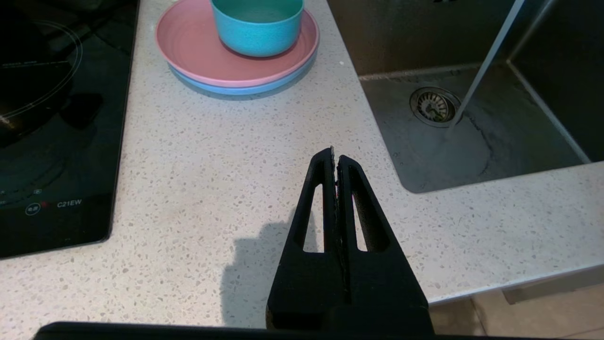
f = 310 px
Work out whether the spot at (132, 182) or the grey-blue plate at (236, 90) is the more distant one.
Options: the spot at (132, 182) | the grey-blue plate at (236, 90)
the grey-blue plate at (236, 90)
